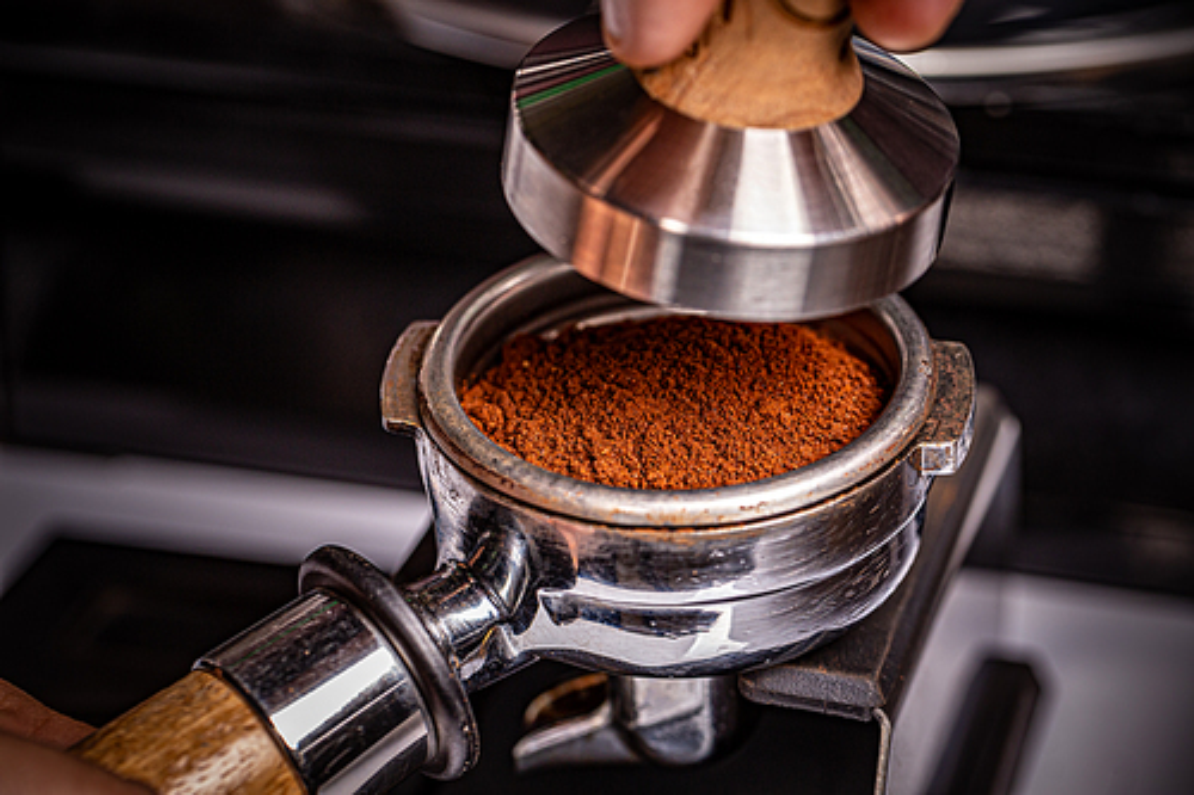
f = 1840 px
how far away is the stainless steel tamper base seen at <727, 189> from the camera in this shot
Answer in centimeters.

Approx. 23.1 centimeters.

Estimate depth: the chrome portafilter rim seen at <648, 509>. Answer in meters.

Approx. 0.250 meters.

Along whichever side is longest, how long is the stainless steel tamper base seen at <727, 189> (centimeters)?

Approx. 5.6 centimeters.

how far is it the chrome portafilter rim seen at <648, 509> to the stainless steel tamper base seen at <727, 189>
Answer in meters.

Approx. 0.046 meters.

